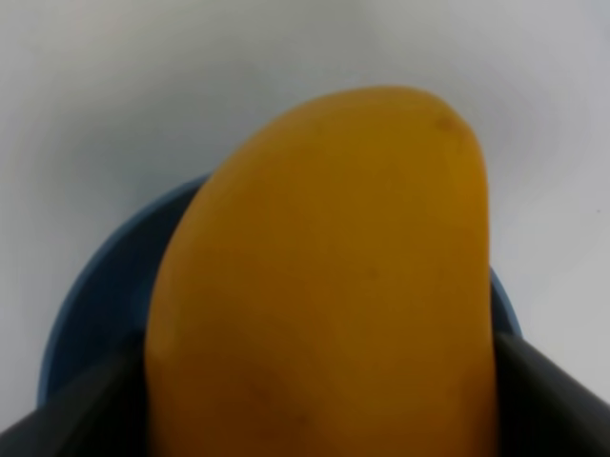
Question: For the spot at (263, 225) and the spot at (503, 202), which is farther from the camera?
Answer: spot at (503, 202)

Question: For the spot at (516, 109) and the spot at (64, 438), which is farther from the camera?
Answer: spot at (516, 109)

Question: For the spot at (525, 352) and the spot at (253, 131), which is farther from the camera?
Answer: spot at (253, 131)

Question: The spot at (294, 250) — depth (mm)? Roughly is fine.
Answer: 91

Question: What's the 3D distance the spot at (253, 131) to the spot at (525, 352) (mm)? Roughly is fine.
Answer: 116

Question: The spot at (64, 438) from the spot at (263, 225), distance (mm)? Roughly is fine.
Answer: 41

